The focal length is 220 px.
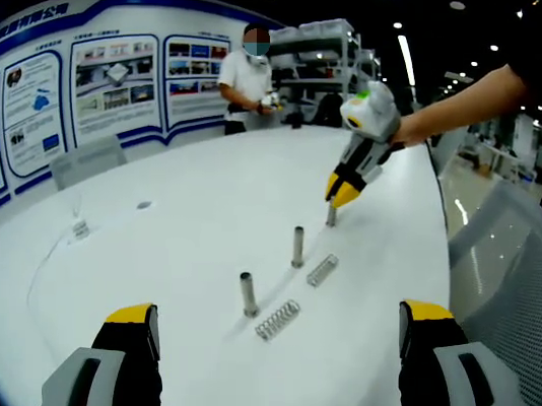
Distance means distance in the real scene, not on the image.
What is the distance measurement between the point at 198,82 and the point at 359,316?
2.634 m

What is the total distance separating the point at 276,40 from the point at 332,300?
2.989 meters

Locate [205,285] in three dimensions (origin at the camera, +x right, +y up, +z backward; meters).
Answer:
(-0.082, -0.102, -0.245)

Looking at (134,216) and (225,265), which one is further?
(134,216)

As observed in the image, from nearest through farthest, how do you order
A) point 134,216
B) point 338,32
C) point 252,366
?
point 252,366 < point 134,216 < point 338,32

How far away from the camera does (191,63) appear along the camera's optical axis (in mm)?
1944

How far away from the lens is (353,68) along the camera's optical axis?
2.164m

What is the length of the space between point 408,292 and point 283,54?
139.11 inches

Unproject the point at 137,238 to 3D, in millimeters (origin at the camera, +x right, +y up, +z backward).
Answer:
(-240, -62, -330)

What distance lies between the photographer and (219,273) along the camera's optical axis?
26.5 centimetres

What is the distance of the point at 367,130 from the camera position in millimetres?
272

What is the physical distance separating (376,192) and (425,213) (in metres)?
0.138

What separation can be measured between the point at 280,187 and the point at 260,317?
35.2cm

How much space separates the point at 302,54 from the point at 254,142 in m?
3.155

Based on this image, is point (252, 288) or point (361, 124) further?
point (361, 124)

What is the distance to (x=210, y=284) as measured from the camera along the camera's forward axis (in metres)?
0.247

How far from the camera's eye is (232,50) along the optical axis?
7.554ft

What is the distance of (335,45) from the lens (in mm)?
2066

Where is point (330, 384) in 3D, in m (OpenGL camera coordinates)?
(0.051, -0.158, -0.132)

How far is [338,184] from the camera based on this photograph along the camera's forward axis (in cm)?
34.0

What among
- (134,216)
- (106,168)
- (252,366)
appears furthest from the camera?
(106,168)

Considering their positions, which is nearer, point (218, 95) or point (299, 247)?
point (299, 247)

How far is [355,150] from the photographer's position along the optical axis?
32.7cm
